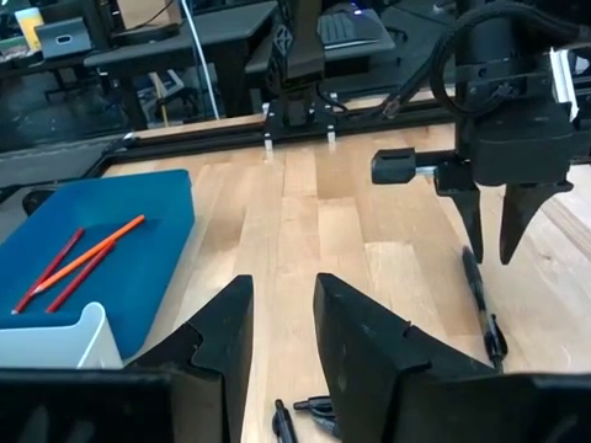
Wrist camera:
Operator: in the photo, which way should the gripper shift sideways to get out of the way of the red pencil located at (27, 297)?
Robot: right
Operator: Could you check if the black clip pen located at (282, 420) is to the left or right of the red pencil located at (27, 297) in this image?
Robot: right
Operator: Imagine the robot picked up the red pencil located at (27, 297) and placed it at the black clip pen located at (282, 420). Would it have moved the object closer to the camera or farther from the camera?
Robot: closer
Operator: Hey, in this wrist-cam shot, is the red pencil located at (27, 297) down or up from the black clip pen located at (282, 420)?
Robot: up
